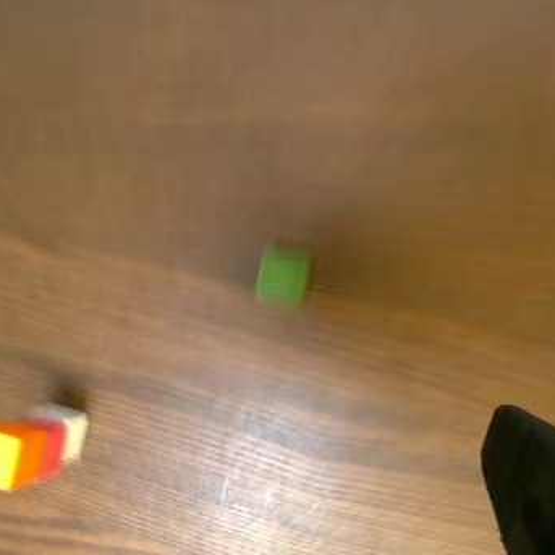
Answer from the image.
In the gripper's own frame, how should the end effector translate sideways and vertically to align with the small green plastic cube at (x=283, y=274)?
29 mm right and 72 mm down.
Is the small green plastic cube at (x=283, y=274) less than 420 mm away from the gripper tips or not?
Yes.
